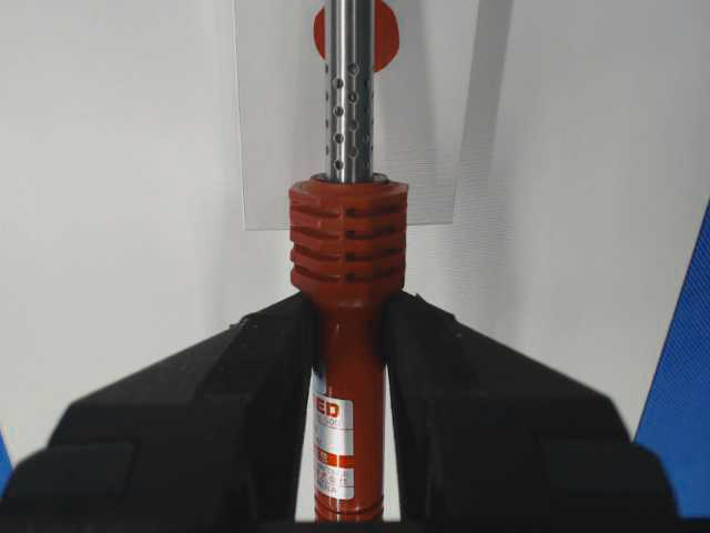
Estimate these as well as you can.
(1) How far would I have to move to get from the point at <51, 76> to the point at <589, 23> in a straight line (centimeters)? Round it. Format: JSON
Solution: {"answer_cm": 15}
(2) Let me check the distance from the point at <346, 136> to the point at <146, 19>. [centimeters] Round it. Format: JSON
Solution: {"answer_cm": 7}
(3) What's the z-distance of the point at <398, 273> from the camera (centimeters)? Round it. Format: JSON
Solution: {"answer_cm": 15}
(4) Would you say the point at <346, 136> or the point at <443, 282> is farther from the camera? Format: JSON
Solution: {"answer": "point at <443, 282>"}
(5) Depth reading at the point at <615, 108> (centimeters)? Round it. Format: JSON
Solution: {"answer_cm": 21}
(6) Where along the depth axis is the point at <51, 76>, counting from the camera (centimeters)? Round it. Format: JSON
Solution: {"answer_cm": 19}
(7) What's the 3D distance the point at <615, 108> to the point at <398, 273> (centimeters)? Round it. Format: JSON
Solution: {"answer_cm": 11}
